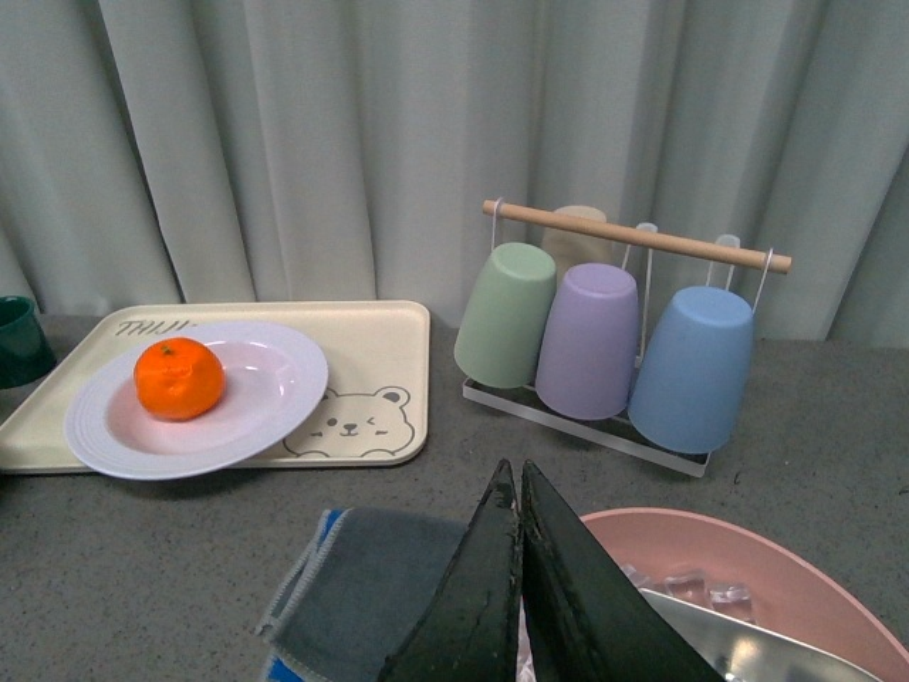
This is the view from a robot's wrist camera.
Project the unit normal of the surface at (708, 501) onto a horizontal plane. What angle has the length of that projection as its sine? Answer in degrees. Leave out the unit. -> 0
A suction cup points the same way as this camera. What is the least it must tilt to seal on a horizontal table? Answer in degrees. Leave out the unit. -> 58
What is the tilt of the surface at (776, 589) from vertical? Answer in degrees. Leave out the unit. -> 15
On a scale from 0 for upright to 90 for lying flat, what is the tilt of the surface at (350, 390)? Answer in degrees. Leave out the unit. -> 89
